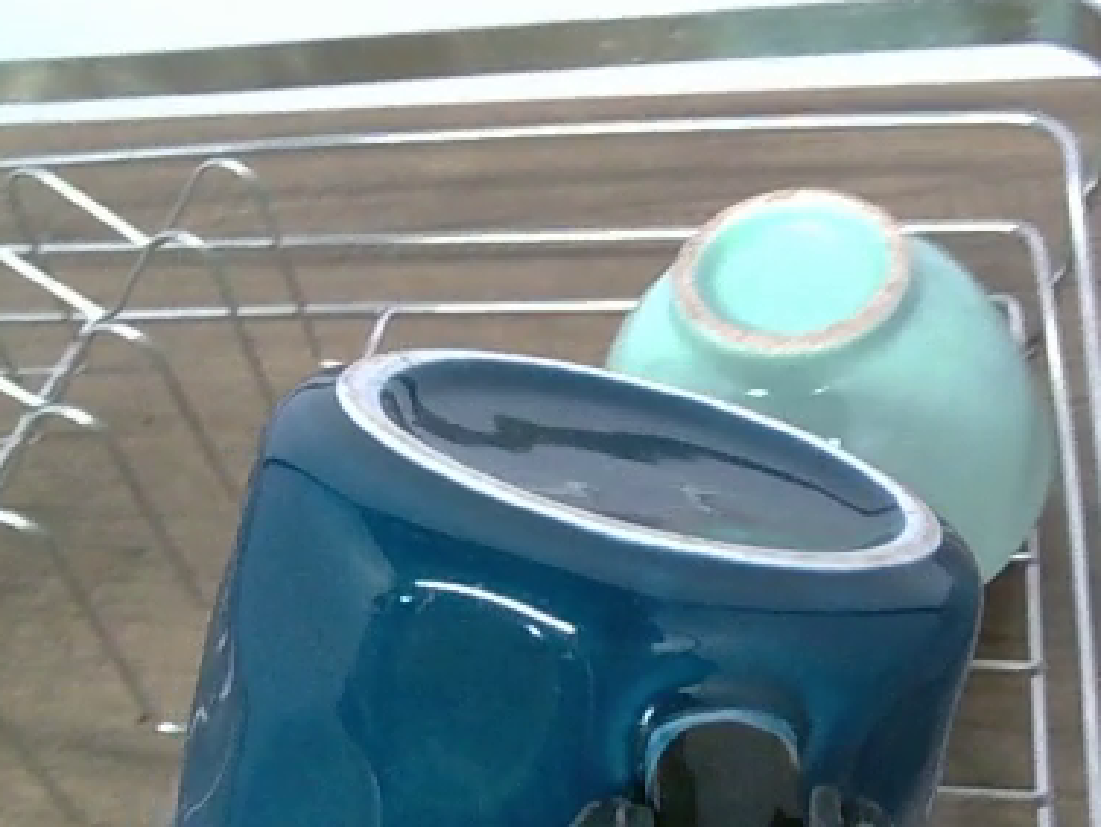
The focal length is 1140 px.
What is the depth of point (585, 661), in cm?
9.4
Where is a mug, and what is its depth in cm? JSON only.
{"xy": [810, 314], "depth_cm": 24.5}
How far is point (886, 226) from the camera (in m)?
0.256
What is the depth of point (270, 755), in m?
0.102
